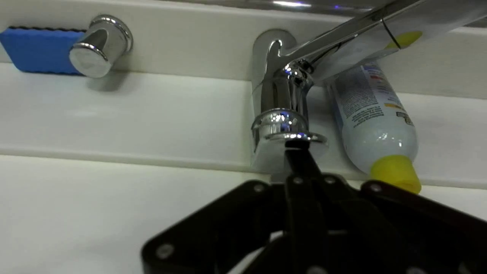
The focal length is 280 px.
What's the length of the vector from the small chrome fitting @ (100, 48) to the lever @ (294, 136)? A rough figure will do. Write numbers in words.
Nine inches
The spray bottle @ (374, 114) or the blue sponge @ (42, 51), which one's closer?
The spray bottle
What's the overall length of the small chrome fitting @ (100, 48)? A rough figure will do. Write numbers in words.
Three inches
